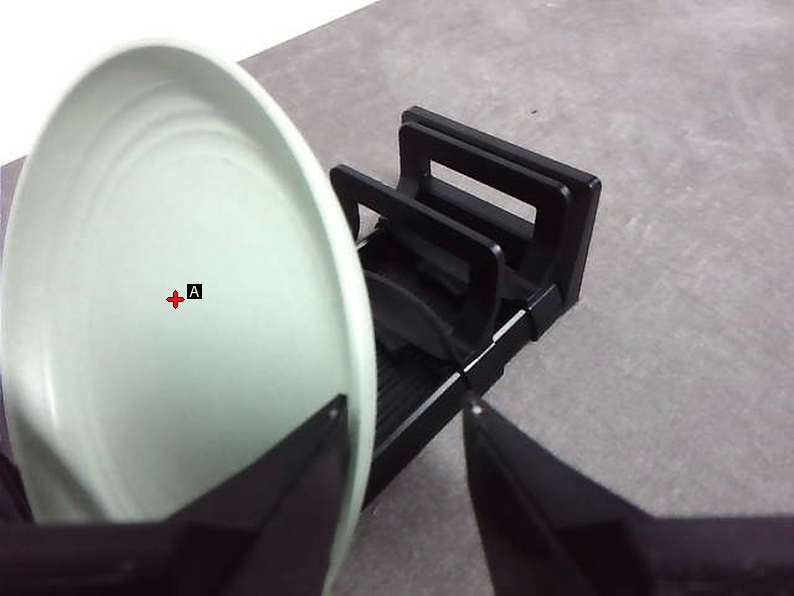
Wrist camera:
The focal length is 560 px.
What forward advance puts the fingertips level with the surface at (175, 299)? 0.067 m
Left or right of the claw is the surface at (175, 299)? Left
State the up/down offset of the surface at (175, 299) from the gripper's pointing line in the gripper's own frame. Up 0.003 m
